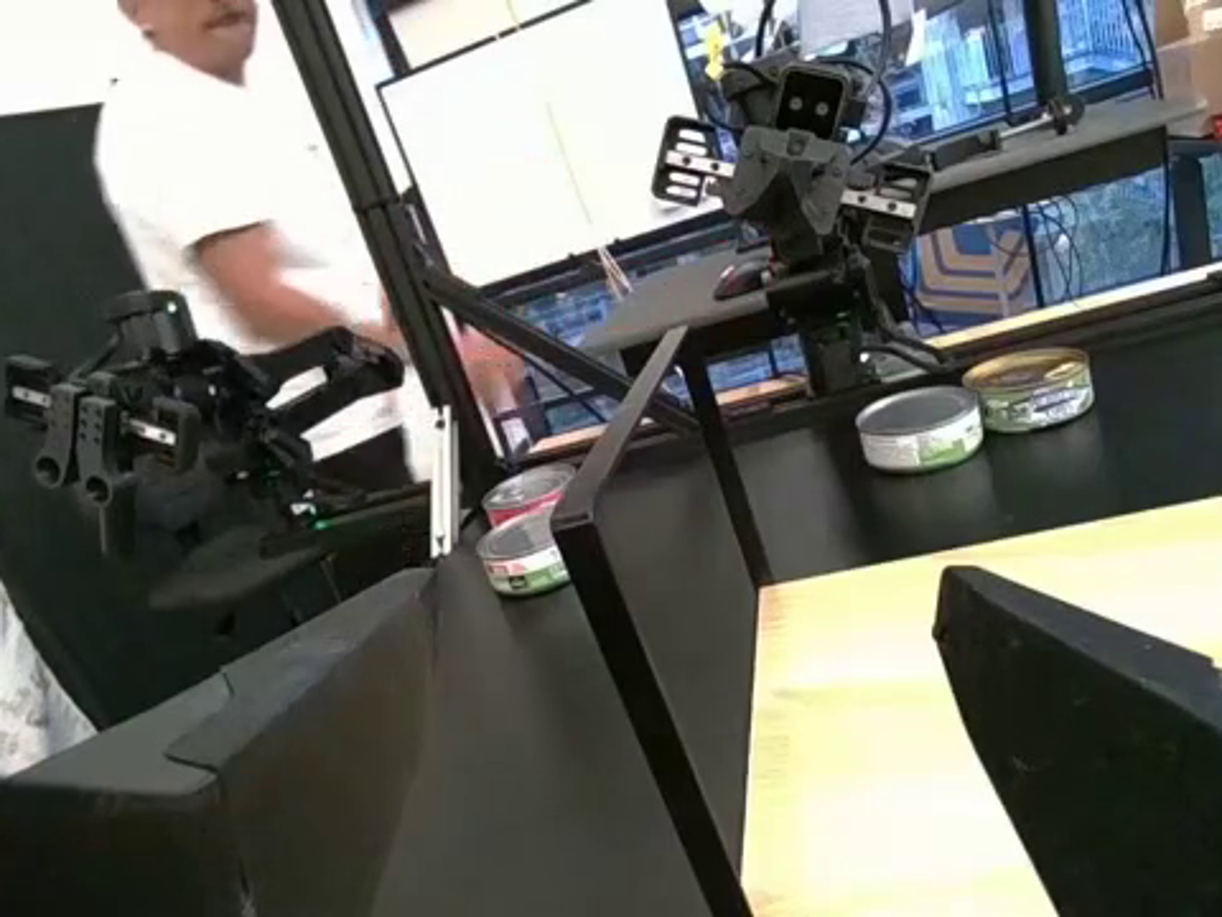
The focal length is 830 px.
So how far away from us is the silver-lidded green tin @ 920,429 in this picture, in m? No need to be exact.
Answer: 0.56 meters
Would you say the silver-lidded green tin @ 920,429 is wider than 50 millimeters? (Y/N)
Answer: Y
